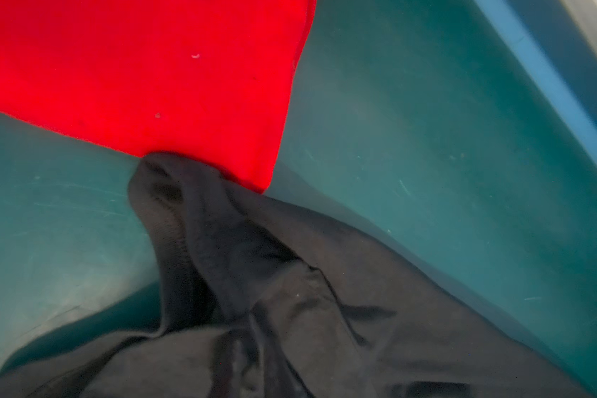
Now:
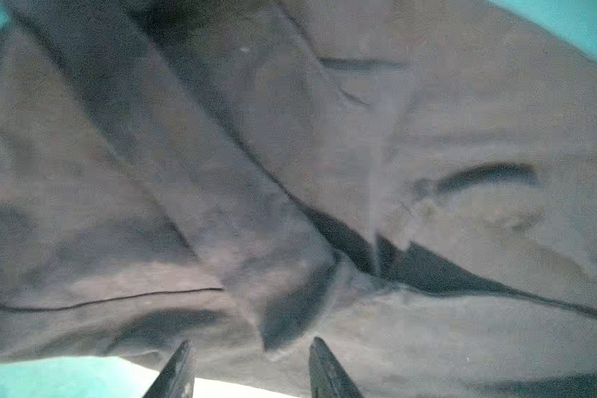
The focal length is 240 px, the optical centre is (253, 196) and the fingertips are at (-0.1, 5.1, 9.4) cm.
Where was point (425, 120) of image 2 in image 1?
[403, 350]
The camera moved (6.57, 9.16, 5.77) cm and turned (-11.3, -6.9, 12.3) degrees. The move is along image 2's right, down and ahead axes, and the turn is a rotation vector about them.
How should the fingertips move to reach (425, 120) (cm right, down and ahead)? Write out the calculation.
Match in image 1: (403, 350)
Lens distortion: small, but non-square pixels can throw off triangulation
Depth by eye ≈ 14.0 cm
Right of the camera ≈ 10.1 cm
Down from the camera ≈ -4.2 cm
Offset = (right, down, depth) - fingertips = (10.1, -4.2, 14.0) - (-0.1, 5.1, 9.4) = (10.2, -9.3, 4.6) cm
Between the fingers? no
